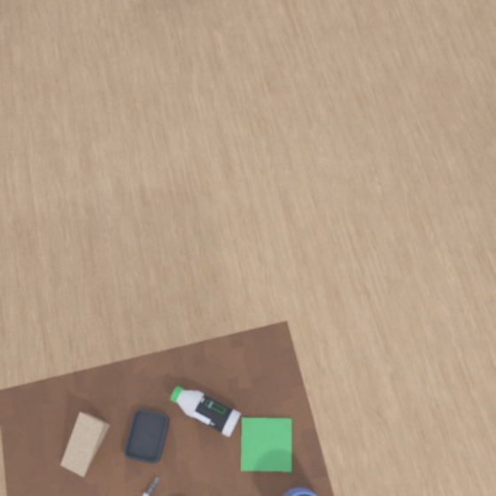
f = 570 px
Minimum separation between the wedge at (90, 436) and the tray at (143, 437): 43 mm
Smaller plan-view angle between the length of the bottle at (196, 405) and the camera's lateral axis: 27 deg
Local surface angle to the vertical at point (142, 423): 90 deg
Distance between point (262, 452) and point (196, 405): 161 mm
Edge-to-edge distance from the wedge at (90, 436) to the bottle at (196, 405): 130 mm
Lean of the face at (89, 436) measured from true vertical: 64 deg
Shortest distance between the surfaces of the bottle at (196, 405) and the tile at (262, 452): 6 mm
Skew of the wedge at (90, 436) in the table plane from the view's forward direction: 25 deg
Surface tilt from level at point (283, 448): 0 deg
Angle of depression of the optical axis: 71 deg
